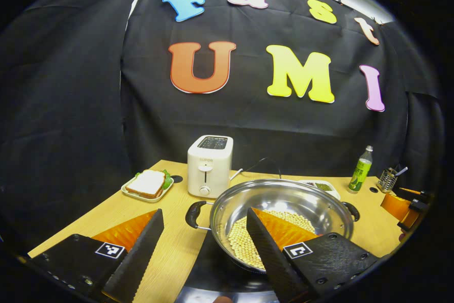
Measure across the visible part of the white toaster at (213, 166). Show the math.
Real size: about 11.5 cm
Edges: (187, 164), (230, 168)
Size in the image = sqrt((230 - 187)^2 + (168 - 164)^2) = 43 px
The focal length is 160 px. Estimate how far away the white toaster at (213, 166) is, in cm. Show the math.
Depth = focal length * real size / size in the image = 160 * 11.5 / 43 = 42.8 cm
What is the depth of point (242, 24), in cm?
57.2
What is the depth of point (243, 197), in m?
0.329
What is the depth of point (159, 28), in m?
0.606
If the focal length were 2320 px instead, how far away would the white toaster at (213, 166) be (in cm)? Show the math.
Depth = focal length * real size / size in the image = 2320 * 11.5 / 43 = 620.5 cm
